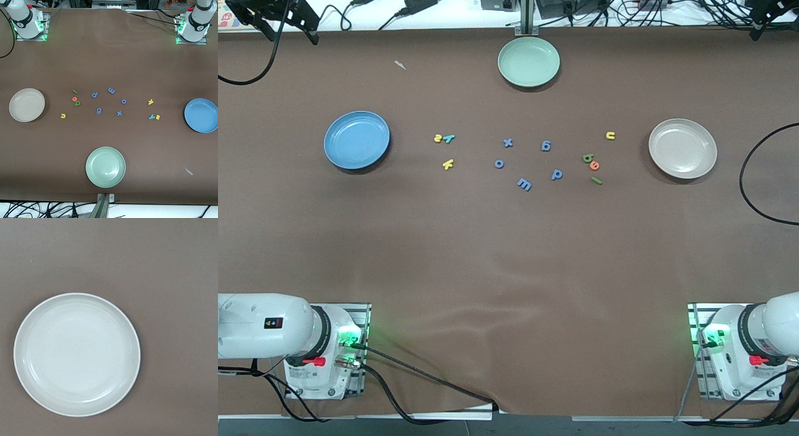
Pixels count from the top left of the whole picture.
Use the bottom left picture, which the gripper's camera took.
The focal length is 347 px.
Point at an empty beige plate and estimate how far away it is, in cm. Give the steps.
Position in the image: (77, 354)
Opposite edges: (13, 355), (140, 355)
Span in the image = 140 - 13 = 127 px
Physical span ≈ 20.0 cm
Depth = focal length × physical span / span in the image = 347 × 20.0 / 127 = 54.6 cm
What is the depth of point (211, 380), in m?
0.570
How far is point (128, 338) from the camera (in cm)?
54.3
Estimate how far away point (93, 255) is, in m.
0.531
